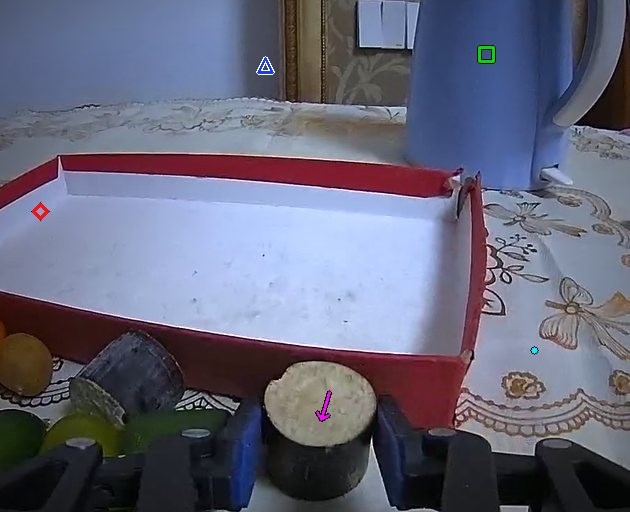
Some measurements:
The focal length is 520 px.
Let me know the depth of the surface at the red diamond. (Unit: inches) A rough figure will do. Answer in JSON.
{"estimate_in": 14}

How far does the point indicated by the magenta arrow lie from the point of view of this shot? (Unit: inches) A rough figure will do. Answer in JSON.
{"estimate_in": 5}

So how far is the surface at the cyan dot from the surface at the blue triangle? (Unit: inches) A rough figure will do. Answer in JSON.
{"estimate_in": 35}

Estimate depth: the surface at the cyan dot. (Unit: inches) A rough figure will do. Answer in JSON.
{"estimate_in": 9}

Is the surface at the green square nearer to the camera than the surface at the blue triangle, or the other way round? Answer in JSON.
{"estimate": "surface at the green square"}

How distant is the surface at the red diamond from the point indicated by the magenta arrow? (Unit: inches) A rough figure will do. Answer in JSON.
{"estimate_in": 13}

